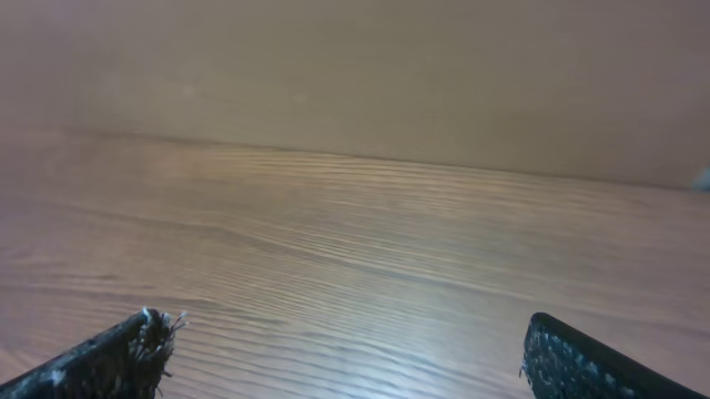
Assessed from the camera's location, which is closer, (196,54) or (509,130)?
(509,130)

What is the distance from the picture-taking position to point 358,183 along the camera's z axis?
513 millimetres

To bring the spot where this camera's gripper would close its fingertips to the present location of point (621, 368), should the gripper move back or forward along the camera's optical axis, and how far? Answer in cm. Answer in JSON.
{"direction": "back", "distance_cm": 2.9}

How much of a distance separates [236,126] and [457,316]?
0.426 metres

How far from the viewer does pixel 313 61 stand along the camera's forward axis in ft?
1.392

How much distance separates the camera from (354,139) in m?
0.517

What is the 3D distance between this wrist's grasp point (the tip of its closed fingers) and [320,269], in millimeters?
358

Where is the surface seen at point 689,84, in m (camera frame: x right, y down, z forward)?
(0.303, -0.101, 0.321)

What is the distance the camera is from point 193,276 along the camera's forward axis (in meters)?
0.472

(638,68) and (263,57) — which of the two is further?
(263,57)

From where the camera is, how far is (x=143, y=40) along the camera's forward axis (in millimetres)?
479

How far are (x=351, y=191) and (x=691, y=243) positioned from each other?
0.393 metres

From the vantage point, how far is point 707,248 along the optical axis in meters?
0.380

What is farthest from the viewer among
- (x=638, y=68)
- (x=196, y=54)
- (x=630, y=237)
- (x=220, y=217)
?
(x=220, y=217)

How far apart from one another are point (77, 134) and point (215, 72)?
420 millimetres

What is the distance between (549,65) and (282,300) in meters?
0.381

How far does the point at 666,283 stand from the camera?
1.206 feet

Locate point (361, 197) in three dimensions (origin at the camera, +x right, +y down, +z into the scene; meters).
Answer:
(0.013, 0.000, 0.497)

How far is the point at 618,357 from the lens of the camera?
69mm

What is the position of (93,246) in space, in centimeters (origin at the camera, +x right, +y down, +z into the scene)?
(-38.4, 7.3, 53.1)

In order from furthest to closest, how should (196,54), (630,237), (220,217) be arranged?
(220,217), (196,54), (630,237)

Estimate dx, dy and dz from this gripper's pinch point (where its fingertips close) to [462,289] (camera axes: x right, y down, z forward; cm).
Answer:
(12.3, 6.8, 30.7)

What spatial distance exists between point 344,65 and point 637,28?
0.899ft

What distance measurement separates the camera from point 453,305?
39.3 cm

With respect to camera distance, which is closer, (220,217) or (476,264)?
(476,264)

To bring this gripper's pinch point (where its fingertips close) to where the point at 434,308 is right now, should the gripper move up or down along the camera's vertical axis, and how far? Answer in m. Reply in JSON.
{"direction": "down", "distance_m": 0.087}

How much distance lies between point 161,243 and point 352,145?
1.010ft
